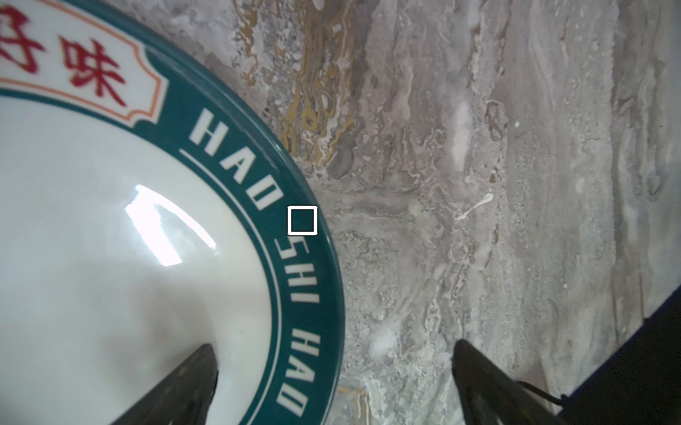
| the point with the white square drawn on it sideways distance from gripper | 11 mm to the left |
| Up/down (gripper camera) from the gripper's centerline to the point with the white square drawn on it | up |
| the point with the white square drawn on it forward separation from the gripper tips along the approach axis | 23 mm |
